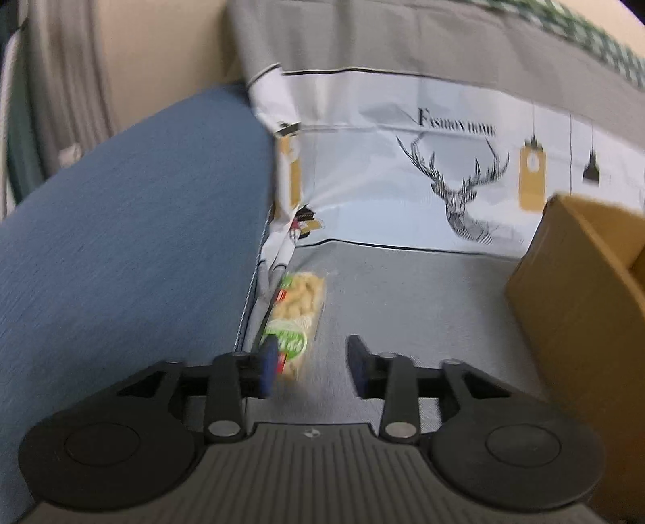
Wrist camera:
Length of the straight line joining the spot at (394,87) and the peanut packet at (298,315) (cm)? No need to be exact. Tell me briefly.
Around 37 cm.

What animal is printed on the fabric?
A deer with large antlers is printed on it.

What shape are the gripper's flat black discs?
Round

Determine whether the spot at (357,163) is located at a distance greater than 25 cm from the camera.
Yes.

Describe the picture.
A black two-fingered gripper points toward a small clear packet of pale pieces on a grey surface, between a blue fabric object and a cardboard box, with a deer-print cloth behind.

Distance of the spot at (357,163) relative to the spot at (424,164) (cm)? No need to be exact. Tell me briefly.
Around 11 cm, point to point.

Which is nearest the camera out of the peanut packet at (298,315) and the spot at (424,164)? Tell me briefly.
The closer one is the peanut packet at (298,315).

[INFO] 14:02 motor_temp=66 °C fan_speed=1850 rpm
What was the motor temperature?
66 °C

